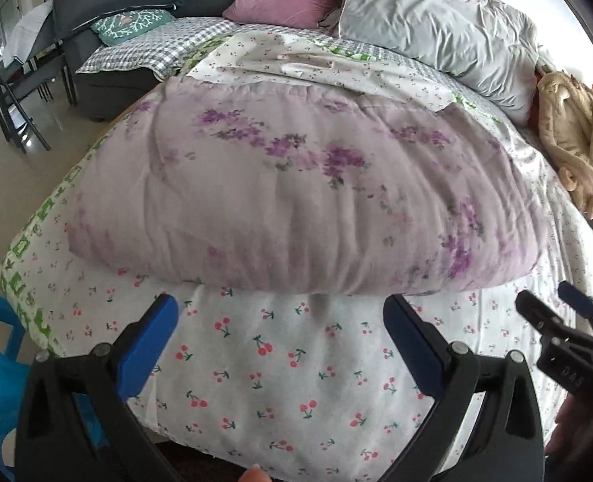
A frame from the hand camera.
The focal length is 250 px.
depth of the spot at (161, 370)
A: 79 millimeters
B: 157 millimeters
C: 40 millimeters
B
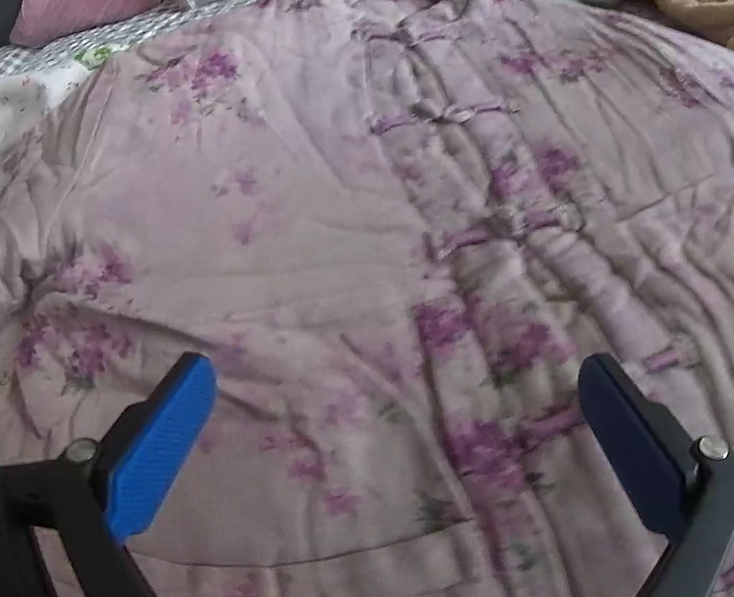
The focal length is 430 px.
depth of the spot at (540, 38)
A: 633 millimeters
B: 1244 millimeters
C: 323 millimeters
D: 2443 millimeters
C
